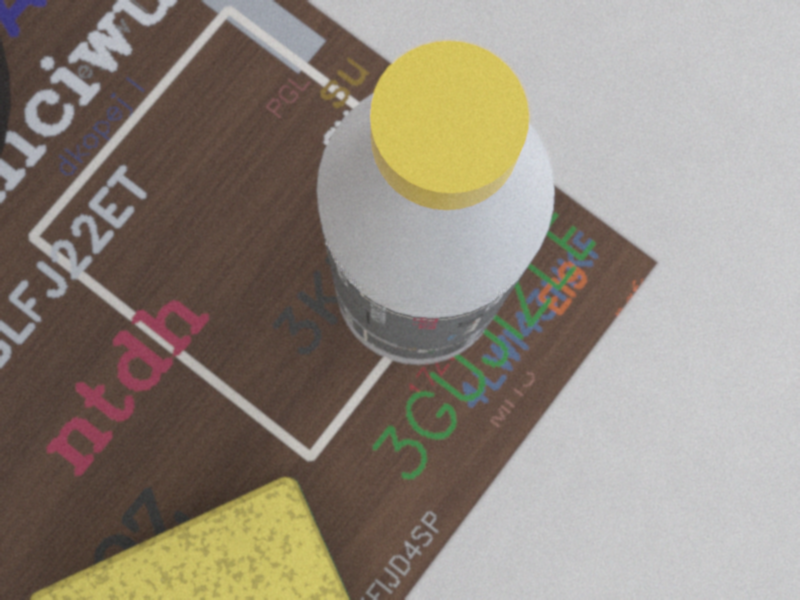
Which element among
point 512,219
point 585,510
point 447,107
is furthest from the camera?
point 585,510

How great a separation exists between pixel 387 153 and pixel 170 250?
187 mm

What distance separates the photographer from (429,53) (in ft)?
0.69

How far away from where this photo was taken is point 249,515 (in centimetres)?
33.6

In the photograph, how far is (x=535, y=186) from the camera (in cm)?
24.6

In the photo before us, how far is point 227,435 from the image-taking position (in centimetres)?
36.8

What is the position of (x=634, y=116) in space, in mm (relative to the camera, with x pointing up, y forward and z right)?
(214, 1301, 274)

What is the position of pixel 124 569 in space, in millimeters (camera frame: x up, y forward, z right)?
(-81, 333, -82)

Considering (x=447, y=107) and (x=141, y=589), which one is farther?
(x=141, y=589)

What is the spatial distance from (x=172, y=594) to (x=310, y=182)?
0.14 m

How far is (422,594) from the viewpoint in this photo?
120.5 centimetres

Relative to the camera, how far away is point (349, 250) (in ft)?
0.83

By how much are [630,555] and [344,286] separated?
100.2 centimetres

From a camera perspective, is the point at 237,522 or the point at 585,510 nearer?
the point at 237,522

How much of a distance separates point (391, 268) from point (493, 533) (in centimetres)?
101.1

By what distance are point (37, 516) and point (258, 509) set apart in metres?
0.08

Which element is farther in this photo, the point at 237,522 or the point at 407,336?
the point at 237,522

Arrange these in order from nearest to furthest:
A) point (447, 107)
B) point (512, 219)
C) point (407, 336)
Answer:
point (447, 107)
point (512, 219)
point (407, 336)

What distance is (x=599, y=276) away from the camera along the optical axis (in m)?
0.38

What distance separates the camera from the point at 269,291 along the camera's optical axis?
0.38m

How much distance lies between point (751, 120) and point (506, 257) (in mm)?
1141

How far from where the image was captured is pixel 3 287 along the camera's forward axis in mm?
375

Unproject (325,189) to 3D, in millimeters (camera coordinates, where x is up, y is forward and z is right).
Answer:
(25, 255, -17)
